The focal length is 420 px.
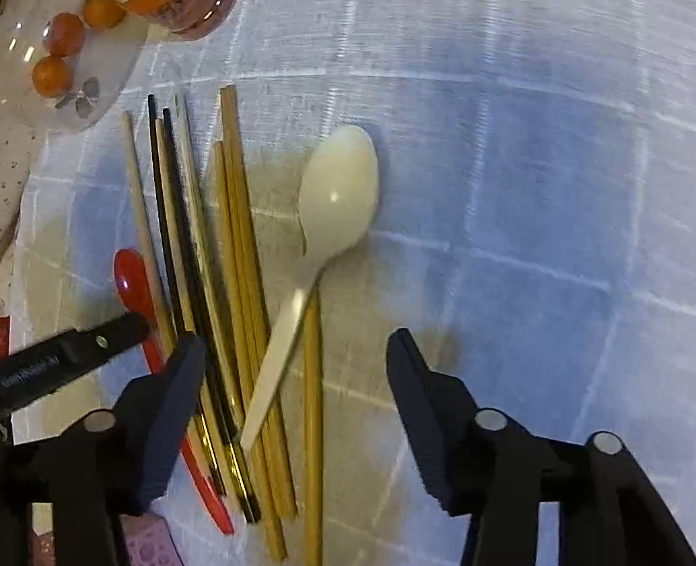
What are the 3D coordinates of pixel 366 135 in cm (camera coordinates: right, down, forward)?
(0.9, -6.3, 17.0)

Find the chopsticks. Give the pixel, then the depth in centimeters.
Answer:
[233,294], 20.0 centimeters

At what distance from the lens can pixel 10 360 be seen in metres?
0.12

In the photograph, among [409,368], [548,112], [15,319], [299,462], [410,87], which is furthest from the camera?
[15,319]

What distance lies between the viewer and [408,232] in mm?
169

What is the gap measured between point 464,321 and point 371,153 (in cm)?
7.9

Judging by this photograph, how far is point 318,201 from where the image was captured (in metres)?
0.18

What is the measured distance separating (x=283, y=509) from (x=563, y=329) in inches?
6.36

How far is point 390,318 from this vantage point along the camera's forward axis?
0.17m

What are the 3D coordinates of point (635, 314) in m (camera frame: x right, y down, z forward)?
(0.114, 0.015, 0.135)

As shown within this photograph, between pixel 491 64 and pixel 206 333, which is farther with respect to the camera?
pixel 206 333

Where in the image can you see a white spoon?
[328,225]

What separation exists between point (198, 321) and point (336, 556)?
0.493 feet

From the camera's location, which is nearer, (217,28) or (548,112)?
(548,112)

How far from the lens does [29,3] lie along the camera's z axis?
161 millimetres

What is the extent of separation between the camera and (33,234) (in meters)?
0.29

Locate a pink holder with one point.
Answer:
(159,565)

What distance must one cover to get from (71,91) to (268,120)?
0.22 m

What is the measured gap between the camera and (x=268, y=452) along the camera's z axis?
19.8cm

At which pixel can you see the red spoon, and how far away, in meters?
(143, 299), 0.224 meters

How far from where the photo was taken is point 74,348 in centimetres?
14.1
